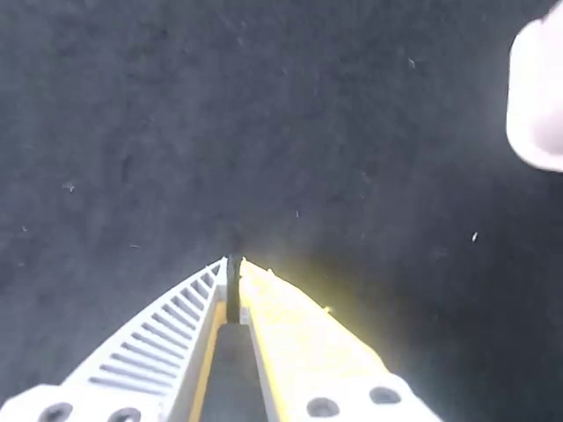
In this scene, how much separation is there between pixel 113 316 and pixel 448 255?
0.142m

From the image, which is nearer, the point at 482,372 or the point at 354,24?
the point at 482,372

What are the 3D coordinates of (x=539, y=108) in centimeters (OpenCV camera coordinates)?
(11.3, -4.1, 16.9)

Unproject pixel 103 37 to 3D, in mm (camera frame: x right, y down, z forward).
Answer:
(-82, -83, 197)

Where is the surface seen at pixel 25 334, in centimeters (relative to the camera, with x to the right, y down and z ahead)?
(-10.2, 5.4, 16.7)

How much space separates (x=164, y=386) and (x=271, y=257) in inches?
3.77

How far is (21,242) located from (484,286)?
19.8cm

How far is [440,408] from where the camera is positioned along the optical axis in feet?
0.510

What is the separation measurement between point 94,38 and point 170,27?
38mm

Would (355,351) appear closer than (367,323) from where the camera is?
Yes

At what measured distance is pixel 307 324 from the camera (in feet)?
0.321

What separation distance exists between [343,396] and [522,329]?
124mm

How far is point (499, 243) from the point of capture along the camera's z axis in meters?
0.169

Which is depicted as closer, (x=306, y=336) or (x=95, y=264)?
(x=306, y=336)

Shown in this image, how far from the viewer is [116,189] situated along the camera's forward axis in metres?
0.179

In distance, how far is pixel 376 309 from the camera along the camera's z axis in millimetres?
164

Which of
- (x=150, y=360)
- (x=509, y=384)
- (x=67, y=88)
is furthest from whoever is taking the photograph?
(x=67, y=88)

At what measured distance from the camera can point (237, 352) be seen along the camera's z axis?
160 millimetres

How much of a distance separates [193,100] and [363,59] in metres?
0.082

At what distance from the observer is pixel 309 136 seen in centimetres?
18.1

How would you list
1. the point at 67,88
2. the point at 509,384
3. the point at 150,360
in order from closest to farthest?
the point at 150,360 → the point at 509,384 → the point at 67,88

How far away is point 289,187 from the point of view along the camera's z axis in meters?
0.176

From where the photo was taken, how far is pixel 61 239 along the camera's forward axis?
0.574 feet
